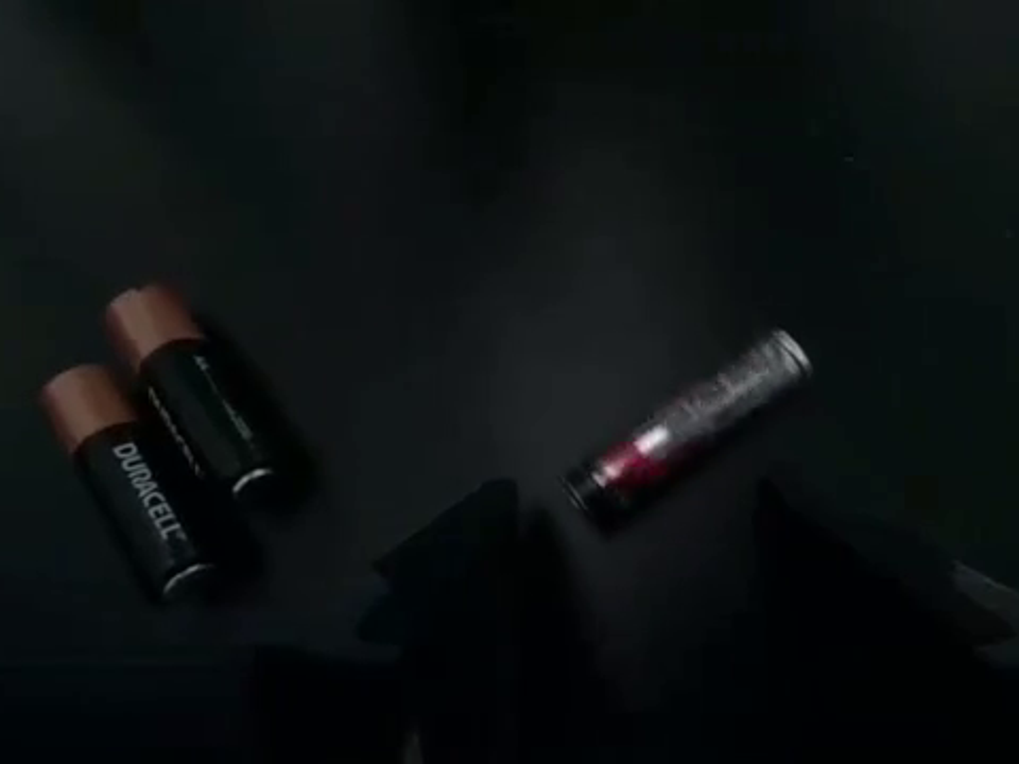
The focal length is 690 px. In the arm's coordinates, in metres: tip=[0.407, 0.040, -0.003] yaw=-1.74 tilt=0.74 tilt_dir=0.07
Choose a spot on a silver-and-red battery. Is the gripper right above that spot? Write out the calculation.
Silver-and-red battery: pixel (693, 425)
Spot straight below the gripper: (636, 499)
Gap right in the image ≈ 0.009 m
Gap up in the image ≈ 0.011 m
Image right, in the arm's axes = (cos(yaw), sin(yaw)) = (cos(-1.74), sin(-1.74)) = (-0.168, -0.986)
Image up, in the arm's axes = (-sin(yaw), cos(yaw)) = (0.986, -0.168)
Move = gap right × image right + gap up × image up = 0.009 × (-0.168, -0.986) + 0.011 × (0.986, -0.168) = (0.009, -0.011) m
Target = tip + move = (0.407, 0.040) + (0.009, -0.011) = (0.416, 0.029) m
Length of the move = √(0.009² + (-0.011)²) = 0.014 m
Lined up (within 0.02 m)? 0.014 < 0.02, so yes
